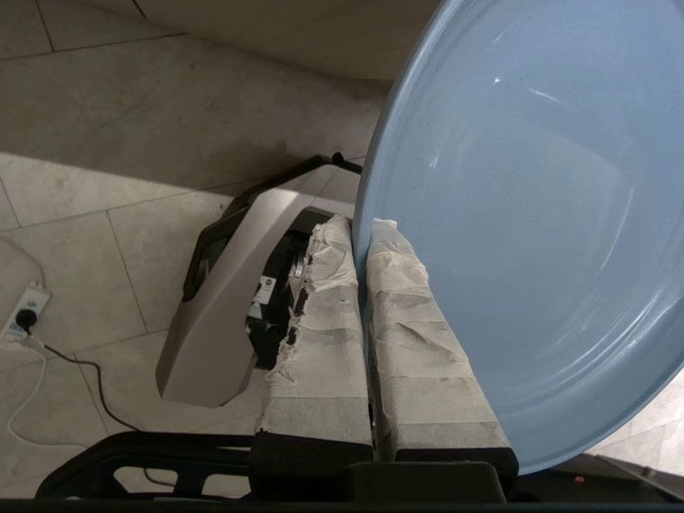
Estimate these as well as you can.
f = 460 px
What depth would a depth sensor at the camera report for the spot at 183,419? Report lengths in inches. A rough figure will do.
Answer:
Around 49 in.
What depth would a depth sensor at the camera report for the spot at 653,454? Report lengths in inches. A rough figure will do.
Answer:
Around 79 in.
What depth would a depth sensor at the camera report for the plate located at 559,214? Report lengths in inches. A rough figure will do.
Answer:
Around 7 in.
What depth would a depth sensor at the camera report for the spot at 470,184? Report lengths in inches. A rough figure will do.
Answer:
Around 6 in.
